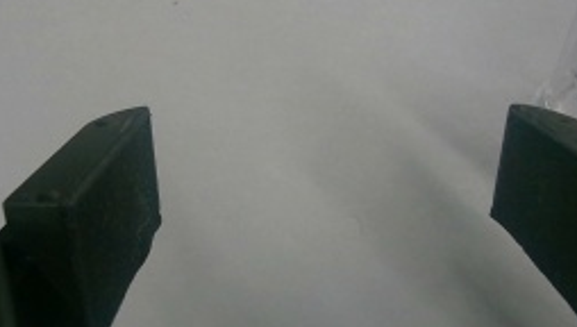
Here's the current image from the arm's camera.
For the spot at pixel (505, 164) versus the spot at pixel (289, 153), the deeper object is the spot at pixel (289, 153).
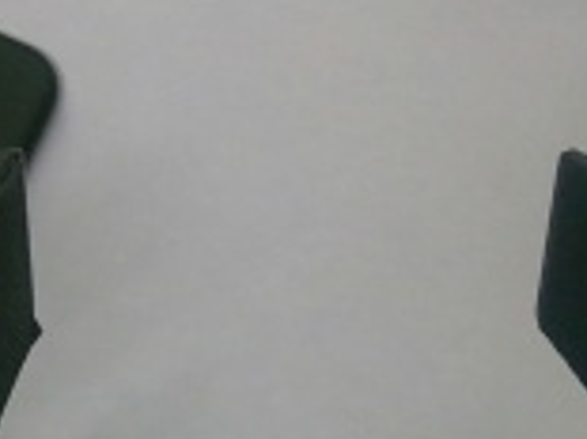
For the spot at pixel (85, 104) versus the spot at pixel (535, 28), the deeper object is the spot at pixel (535, 28).
